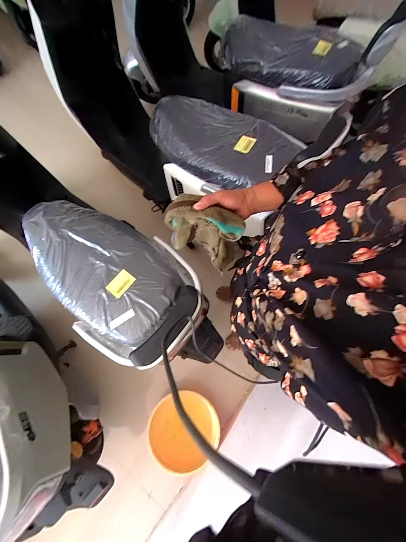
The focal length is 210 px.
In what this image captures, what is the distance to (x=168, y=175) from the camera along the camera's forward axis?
102.8cm

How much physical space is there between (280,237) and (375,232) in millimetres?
111

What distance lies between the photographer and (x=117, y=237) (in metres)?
0.710

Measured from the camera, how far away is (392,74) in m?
1.352

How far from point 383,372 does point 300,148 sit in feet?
2.835

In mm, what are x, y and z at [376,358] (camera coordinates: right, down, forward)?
(129, 64, 157)

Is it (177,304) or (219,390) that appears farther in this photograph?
(219,390)

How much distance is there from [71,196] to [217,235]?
3.823 feet

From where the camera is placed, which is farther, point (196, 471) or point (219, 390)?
point (219, 390)

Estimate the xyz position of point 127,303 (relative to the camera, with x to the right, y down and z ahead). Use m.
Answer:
(-0.219, 0.094, 0.613)

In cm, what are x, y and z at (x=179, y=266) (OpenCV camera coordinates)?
(-8.2, -1.5, 73.8)

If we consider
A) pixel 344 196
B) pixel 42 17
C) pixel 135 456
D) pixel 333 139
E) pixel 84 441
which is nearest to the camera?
pixel 344 196

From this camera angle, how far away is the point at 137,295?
0.620 metres

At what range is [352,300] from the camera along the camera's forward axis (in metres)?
0.174

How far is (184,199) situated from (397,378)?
15.42 inches

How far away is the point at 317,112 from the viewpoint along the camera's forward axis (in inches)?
40.56

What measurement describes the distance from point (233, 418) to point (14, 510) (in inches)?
39.46

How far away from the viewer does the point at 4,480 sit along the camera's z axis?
0.577 meters

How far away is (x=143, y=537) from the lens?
121.1cm

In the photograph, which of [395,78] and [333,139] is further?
[395,78]

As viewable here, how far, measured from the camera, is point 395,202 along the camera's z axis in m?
0.173

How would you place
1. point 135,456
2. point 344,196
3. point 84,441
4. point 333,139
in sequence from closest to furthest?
point 344,196 < point 333,139 < point 84,441 < point 135,456

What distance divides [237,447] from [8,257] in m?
1.892
